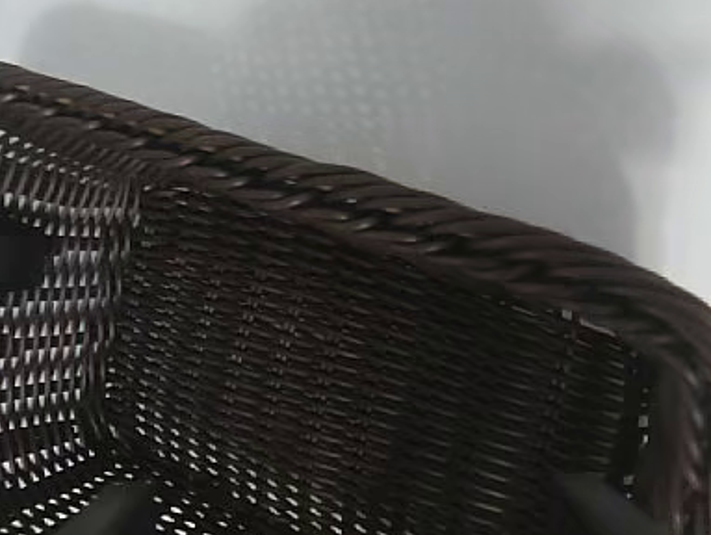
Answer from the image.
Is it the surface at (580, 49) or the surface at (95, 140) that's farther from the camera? the surface at (580, 49)
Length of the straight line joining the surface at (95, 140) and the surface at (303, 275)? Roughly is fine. 10 centimeters
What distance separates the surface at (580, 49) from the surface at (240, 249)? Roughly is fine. 14 centimeters
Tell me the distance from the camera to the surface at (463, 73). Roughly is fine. 33 centimeters
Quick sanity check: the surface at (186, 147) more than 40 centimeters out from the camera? no
